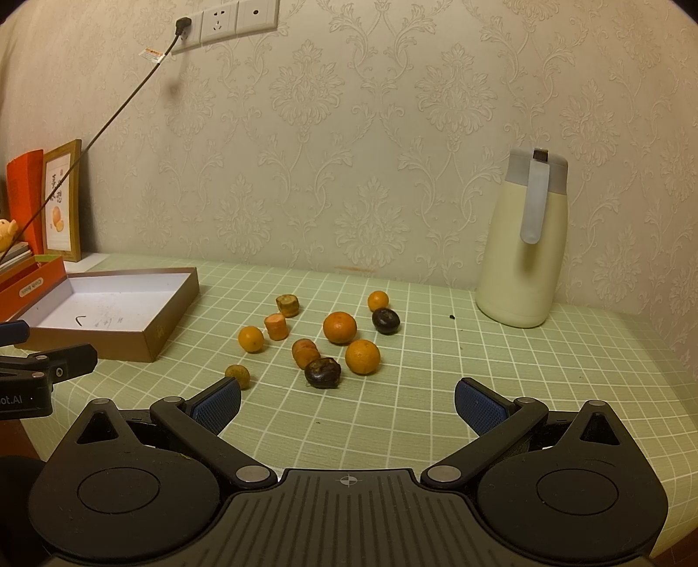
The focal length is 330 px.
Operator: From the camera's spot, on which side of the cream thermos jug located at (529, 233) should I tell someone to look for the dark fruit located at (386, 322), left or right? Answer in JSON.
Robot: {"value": "left"}
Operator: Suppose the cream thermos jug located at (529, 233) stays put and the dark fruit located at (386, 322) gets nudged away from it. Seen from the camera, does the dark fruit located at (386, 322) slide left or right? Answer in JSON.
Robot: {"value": "left"}
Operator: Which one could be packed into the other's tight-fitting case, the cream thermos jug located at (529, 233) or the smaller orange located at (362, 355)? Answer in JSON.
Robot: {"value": "the smaller orange"}
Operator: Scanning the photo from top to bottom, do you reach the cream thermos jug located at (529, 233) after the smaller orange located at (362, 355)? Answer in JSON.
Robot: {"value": "no"}
